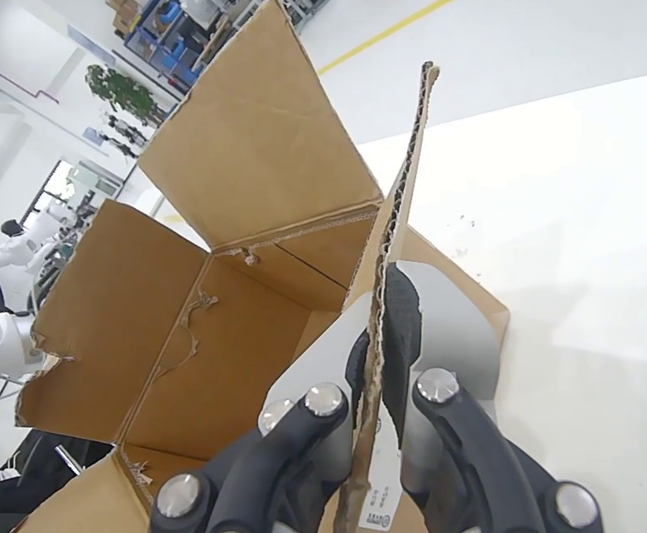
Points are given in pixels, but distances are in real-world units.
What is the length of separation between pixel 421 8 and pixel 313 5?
2929 millimetres

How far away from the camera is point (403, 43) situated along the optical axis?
243.1 centimetres

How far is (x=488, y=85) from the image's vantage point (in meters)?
1.55

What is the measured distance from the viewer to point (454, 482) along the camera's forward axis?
0.07m

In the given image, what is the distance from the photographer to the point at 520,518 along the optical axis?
56 mm

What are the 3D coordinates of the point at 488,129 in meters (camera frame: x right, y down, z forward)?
(0.187, -0.160, 0.449)

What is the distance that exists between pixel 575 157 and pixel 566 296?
14.0 cm

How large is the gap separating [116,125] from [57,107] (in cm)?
86.1

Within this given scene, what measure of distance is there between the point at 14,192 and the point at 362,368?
807.4 cm

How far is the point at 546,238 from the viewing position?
31.9 centimetres

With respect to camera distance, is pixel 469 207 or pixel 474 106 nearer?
pixel 469 207

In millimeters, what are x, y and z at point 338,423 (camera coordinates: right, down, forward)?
(2, 33, 80)

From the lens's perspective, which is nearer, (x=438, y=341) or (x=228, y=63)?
(x=438, y=341)

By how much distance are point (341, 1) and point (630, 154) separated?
4623 millimetres

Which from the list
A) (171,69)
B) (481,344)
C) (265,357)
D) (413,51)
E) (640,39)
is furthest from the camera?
(171,69)

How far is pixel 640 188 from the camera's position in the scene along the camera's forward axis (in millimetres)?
270

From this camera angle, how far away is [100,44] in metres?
5.74

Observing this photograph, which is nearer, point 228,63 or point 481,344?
point 481,344

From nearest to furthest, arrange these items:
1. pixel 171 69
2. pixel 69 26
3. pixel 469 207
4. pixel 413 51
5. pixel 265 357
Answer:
pixel 469 207
pixel 265 357
pixel 413 51
pixel 69 26
pixel 171 69

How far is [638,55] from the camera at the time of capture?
1.05m

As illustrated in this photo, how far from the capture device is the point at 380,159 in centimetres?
61.9

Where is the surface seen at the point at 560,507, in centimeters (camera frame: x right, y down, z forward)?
(4.1, 4.2, 6.0)

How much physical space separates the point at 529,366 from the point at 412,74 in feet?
7.15
